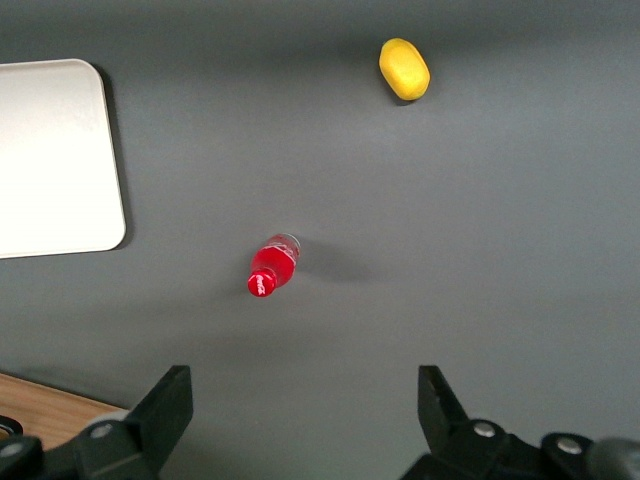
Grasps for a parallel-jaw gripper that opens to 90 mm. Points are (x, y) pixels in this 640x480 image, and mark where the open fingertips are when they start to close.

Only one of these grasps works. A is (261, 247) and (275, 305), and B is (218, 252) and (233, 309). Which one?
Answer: A

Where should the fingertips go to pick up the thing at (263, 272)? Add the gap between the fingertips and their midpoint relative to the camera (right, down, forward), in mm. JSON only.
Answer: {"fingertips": [[262, 244], [279, 306]], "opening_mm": 73, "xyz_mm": [-59, 39, 425]}

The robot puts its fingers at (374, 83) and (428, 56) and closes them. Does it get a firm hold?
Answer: Yes

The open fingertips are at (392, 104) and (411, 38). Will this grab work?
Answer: Yes

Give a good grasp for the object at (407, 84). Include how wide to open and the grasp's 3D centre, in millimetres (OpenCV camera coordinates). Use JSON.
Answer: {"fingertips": [[379, 86], [425, 56]], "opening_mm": 73, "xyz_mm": [105, -229, 520]}

